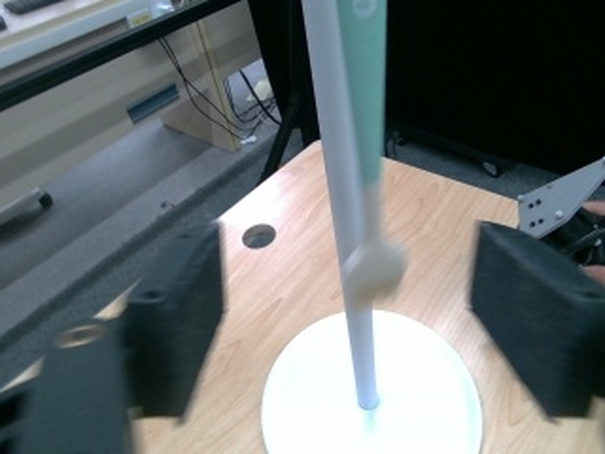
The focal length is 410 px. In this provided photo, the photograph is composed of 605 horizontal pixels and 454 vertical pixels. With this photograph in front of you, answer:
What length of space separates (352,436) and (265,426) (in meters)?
0.08

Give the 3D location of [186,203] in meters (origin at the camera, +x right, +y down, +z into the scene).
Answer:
(-0.449, -0.091, 1.591)

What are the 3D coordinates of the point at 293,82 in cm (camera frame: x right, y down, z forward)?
(-2.9, -50.3, 142.8)

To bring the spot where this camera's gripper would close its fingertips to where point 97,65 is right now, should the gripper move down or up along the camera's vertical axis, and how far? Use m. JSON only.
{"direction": "up", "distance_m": 0.386}

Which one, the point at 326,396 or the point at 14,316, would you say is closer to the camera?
the point at 326,396

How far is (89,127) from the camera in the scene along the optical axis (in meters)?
1.32

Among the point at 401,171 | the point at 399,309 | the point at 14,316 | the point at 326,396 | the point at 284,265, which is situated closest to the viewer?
the point at 326,396

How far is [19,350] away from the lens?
1.25 m

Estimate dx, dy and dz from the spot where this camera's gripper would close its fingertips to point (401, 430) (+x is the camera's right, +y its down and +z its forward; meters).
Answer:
(0.080, 0.178, 0.258)

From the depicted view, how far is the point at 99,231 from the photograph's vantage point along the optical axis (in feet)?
5.08

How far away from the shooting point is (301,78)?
1.40 meters

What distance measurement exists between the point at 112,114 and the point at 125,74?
0.449ft

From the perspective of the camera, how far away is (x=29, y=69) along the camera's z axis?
1.12 metres

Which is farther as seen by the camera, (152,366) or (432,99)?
(432,99)

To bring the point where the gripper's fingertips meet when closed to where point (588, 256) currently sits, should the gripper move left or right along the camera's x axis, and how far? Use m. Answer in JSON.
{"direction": "right", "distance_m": 0.230}

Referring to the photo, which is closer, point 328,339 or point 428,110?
point 328,339

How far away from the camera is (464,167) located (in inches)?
61.06

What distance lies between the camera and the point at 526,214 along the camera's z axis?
36.2cm

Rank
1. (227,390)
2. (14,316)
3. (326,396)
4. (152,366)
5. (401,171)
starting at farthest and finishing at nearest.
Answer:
(14,316) > (401,171) > (227,390) > (326,396) > (152,366)

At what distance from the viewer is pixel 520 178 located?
1459 millimetres

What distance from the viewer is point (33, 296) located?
1.37 meters

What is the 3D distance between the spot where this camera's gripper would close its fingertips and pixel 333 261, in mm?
426

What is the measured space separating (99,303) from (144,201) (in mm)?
485

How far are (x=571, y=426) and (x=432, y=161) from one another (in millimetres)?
1348

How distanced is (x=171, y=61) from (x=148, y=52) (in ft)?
0.29

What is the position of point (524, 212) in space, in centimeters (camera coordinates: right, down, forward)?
(19.9, -1.3, 36.5)

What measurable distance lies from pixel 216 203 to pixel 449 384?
1285mm
